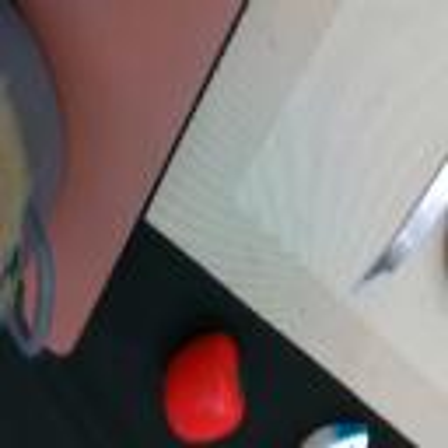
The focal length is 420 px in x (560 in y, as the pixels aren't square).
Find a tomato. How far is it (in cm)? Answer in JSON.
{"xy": [204, 383], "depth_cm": 30.9}
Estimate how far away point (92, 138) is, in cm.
22.3
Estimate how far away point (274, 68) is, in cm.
26.6
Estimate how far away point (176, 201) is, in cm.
29.3
